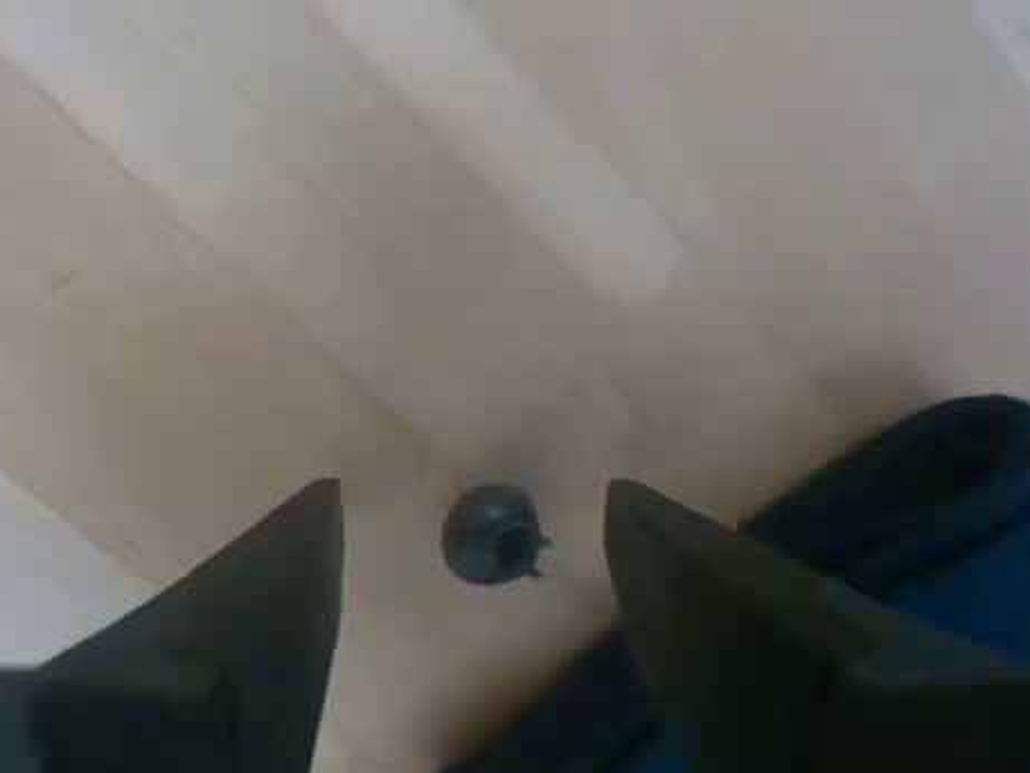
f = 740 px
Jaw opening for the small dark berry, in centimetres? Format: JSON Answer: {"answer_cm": 1.4}
